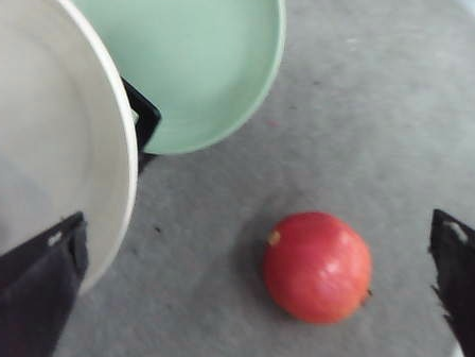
Operator: Check whether the width of the pomegranate is under 20 centimeters. Yes or no?
Robot: yes
Operator: Do you think the white plate or the pomegranate is closer to the camera?
Robot: The white plate is the nearer one.
